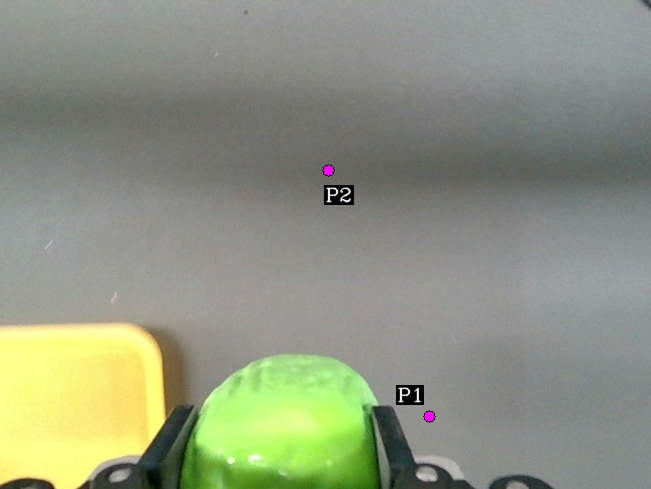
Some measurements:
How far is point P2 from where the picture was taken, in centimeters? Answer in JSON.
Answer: {"answer_cm": 45.3}
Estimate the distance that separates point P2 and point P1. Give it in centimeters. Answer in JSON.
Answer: {"answer_cm": 25.1}
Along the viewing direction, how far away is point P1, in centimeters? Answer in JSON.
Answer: {"answer_cm": 46.0}
